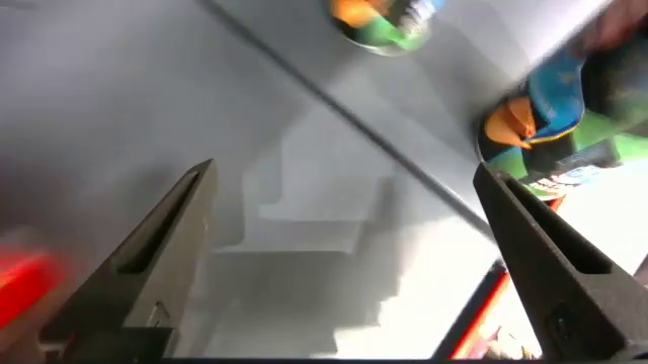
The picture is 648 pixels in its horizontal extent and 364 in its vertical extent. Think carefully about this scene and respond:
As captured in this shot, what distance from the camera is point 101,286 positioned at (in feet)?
0.24

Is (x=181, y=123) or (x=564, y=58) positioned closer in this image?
(x=564, y=58)

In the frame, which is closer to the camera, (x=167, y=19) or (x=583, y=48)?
(x=583, y=48)

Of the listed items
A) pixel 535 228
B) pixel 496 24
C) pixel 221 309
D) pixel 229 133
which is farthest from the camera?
pixel 496 24

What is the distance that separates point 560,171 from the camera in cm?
14.4

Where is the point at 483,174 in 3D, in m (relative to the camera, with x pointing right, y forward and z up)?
(0.059, 0.122, 0.006)

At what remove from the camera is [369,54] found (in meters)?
0.21

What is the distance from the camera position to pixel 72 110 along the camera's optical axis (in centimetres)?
17.7

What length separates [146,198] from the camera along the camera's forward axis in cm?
16.9

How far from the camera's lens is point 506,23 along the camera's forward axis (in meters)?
0.22

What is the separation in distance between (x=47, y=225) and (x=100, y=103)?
0.225ft

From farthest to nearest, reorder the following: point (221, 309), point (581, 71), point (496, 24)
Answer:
point (496, 24) → point (221, 309) → point (581, 71)

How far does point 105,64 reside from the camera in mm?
187

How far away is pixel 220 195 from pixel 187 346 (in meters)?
0.07

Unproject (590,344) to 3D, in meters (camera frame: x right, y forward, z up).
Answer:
(0.057, 0.071, -0.033)

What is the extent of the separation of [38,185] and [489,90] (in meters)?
0.26

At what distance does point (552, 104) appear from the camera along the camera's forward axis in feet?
0.44

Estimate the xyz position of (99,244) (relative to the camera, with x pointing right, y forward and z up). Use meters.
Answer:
(-0.108, 0.160, -0.026)

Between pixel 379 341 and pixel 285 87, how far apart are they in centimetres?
14.6

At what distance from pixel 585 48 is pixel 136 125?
0.672 feet

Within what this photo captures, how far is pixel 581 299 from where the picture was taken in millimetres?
74

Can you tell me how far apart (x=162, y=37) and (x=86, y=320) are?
18.1cm
